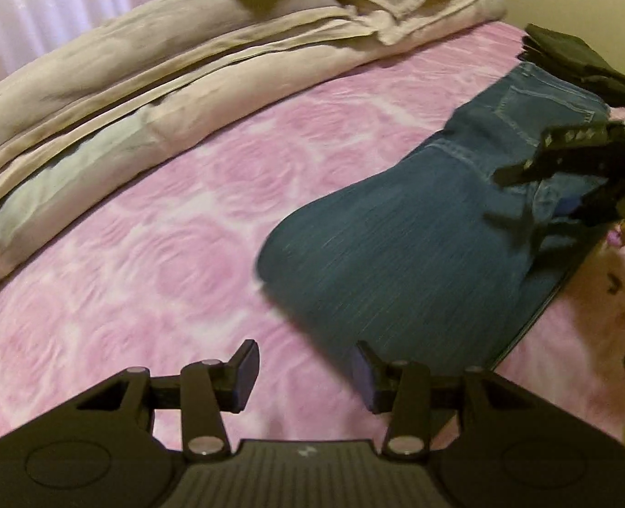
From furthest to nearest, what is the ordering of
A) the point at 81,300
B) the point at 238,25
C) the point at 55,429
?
the point at 238,25, the point at 81,300, the point at 55,429

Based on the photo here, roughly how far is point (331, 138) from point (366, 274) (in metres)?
0.213

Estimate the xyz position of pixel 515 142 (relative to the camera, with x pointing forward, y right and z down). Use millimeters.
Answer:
(354, 251, -142)

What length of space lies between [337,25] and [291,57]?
0.355 feet

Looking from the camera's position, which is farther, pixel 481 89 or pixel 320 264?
pixel 481 89

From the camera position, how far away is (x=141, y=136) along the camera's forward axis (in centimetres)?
36.0

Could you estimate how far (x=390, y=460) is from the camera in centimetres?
5.8

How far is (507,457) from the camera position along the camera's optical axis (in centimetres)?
5.1

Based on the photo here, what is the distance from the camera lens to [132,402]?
2.83 inches

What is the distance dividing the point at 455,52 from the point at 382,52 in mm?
188

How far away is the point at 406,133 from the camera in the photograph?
39.8cm

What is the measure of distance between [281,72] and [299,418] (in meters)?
0.433

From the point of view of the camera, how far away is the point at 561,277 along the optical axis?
0.244 m

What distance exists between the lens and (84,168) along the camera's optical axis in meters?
0.331

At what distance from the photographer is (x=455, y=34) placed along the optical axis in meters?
0.652

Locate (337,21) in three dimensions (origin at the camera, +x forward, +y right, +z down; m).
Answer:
(0.460, 0.041, -0.379)

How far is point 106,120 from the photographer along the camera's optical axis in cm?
33.8

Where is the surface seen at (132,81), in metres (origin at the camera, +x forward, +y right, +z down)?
(0.341, -0.220, -0.217)

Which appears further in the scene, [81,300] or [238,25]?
[238,25]

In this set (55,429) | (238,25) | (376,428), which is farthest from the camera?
(238,25)

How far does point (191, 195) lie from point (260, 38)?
0.846 feet

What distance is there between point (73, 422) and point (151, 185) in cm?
37.0
